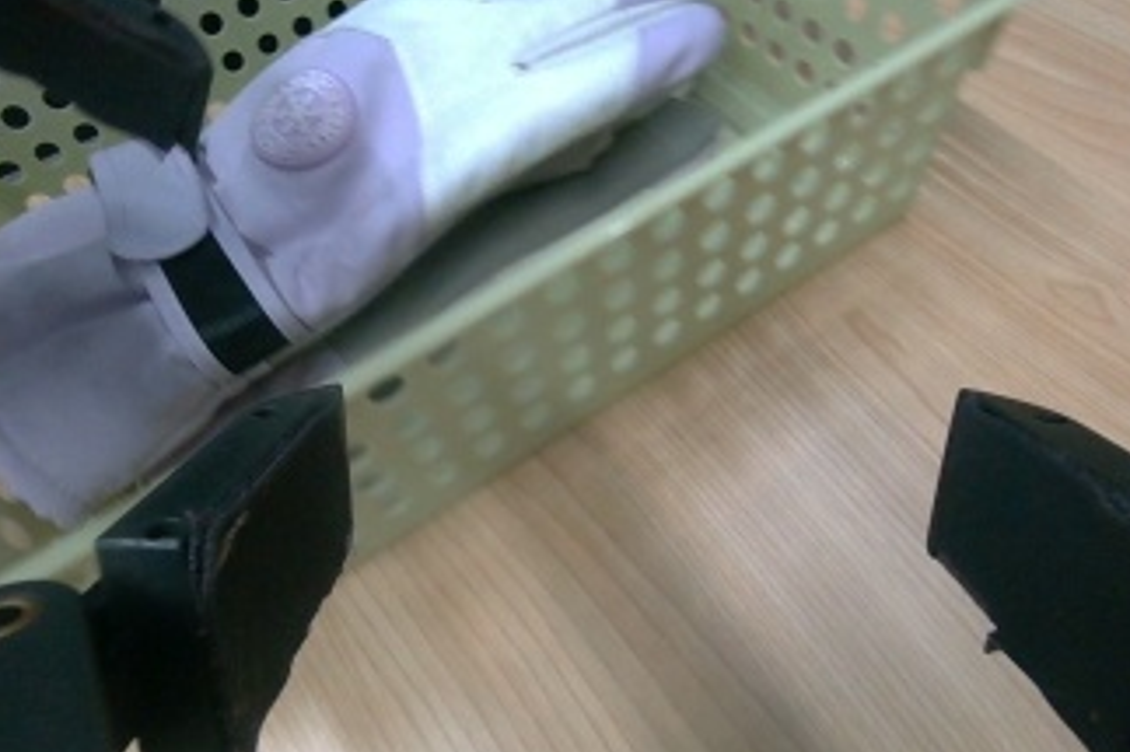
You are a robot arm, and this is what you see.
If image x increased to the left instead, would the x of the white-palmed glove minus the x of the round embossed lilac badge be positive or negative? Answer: Positive
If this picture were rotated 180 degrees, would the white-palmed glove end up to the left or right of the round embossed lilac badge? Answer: Right
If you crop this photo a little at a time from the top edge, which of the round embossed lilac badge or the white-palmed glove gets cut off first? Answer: The round embossed lilac badge
